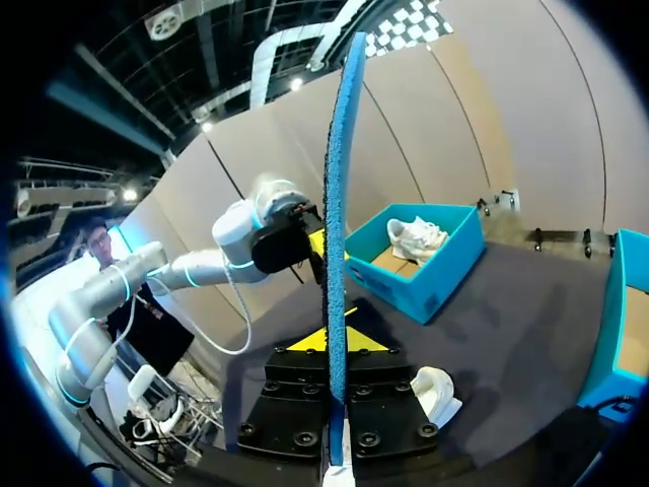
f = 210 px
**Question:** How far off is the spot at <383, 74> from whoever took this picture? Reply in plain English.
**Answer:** 1.43 m or so.

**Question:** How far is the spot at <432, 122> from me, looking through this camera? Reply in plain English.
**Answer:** About 1.62 m.

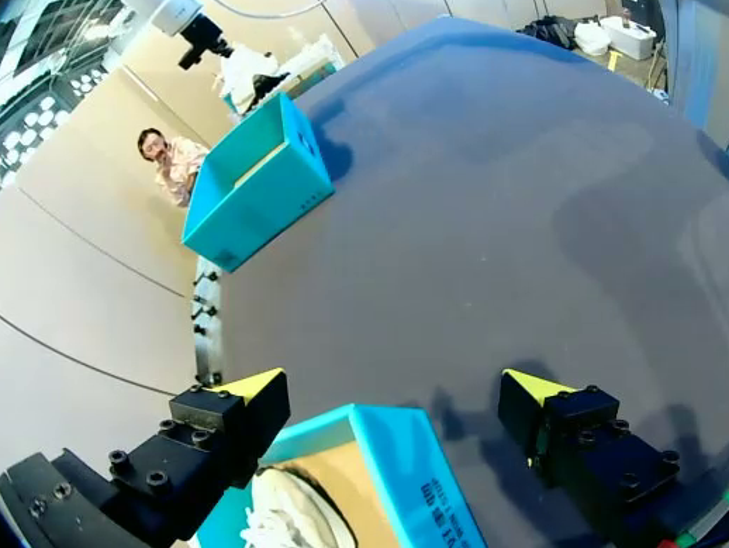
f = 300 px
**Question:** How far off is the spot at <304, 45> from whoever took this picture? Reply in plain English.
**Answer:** 1.52 m or so.

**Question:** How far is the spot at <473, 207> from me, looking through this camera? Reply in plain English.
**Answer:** About 0.38 m.

